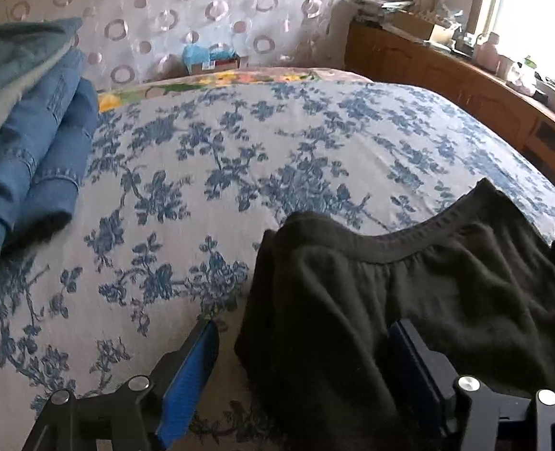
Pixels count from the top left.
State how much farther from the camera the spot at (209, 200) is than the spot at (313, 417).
4.2 inches

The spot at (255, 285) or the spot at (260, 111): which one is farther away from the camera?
The spot at (260, 111)

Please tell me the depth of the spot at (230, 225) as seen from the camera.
6.9 inches

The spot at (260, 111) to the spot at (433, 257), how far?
9.0 inches

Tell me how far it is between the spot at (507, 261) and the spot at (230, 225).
6.9 inches

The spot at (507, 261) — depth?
5.7 inches

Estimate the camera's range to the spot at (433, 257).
5.7 inches

